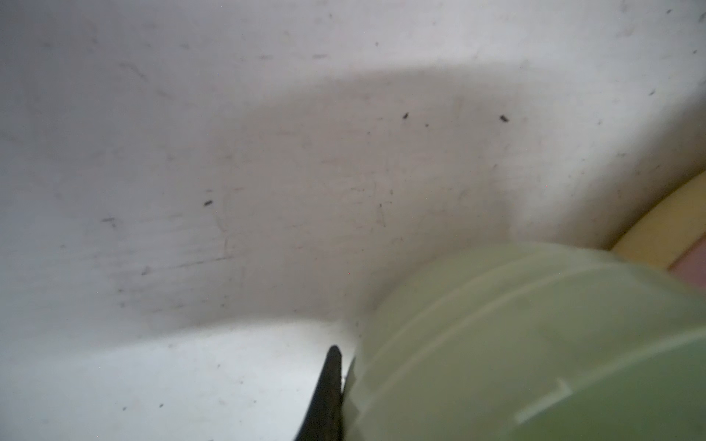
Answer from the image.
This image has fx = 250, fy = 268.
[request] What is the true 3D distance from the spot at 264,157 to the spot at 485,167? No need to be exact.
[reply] It comes to 8 cm.
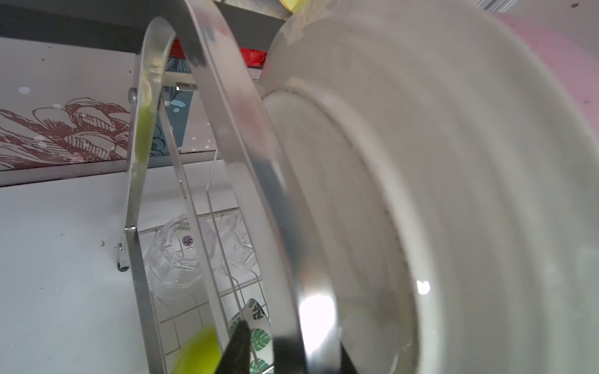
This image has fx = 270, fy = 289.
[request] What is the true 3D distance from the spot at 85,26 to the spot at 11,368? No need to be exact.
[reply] It comes to 36 cm.
